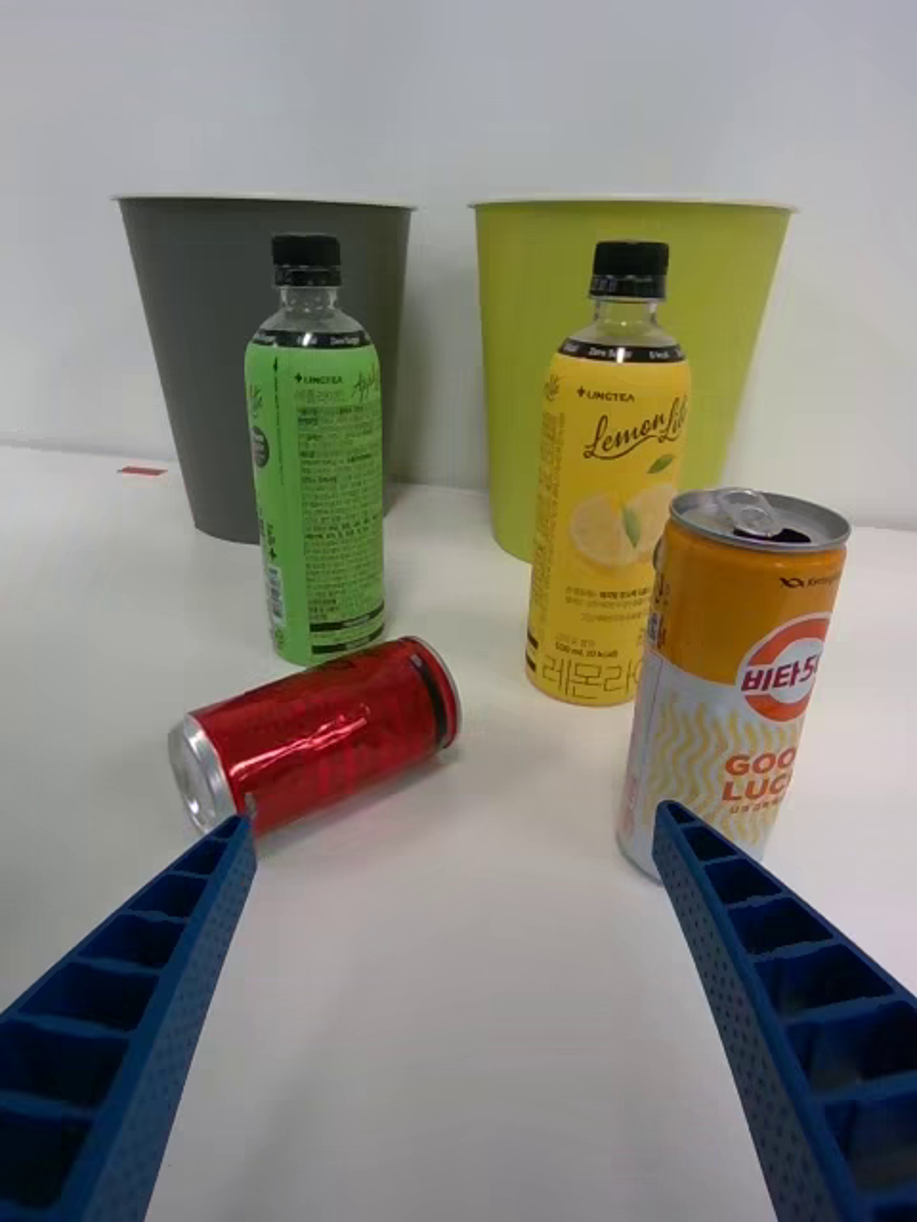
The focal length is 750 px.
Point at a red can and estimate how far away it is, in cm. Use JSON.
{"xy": [291, 749], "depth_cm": 26.4}
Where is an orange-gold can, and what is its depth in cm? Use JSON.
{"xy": [740, 613], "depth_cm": 21.1}
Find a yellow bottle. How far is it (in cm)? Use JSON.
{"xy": [616, 409], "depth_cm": 30.2}
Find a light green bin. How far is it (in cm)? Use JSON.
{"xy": [533, 273], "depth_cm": 43.4}
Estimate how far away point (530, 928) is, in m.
0.250
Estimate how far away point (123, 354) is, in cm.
69.9
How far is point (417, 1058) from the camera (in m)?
0.209
